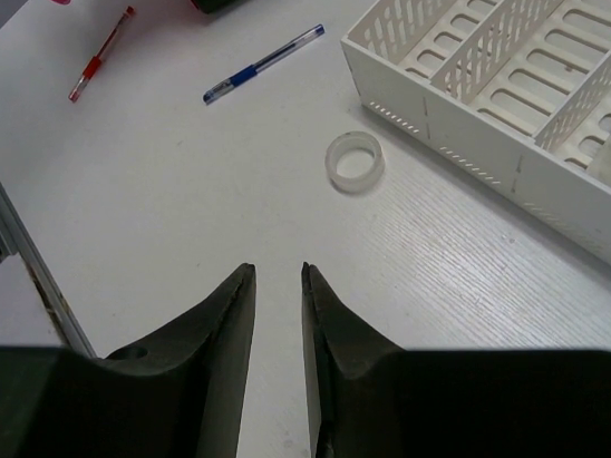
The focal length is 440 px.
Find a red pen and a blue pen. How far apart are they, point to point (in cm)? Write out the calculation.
Red pen: at (99, 58), depth ≈ 57.1 cm
Blue pen: at (225, 86), depth ≈ 48.0 cm
Offset across the image ≈ 19.4 cm
Depth offset = 57.1 - 48.0 = 9.1 cm
Total distance = √(offset across the image² + depth offset²) = √(19.4² + 9.1²) = 21.4 cm
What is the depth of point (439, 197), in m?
0.364
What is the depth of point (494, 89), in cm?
37.3
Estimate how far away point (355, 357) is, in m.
0.074
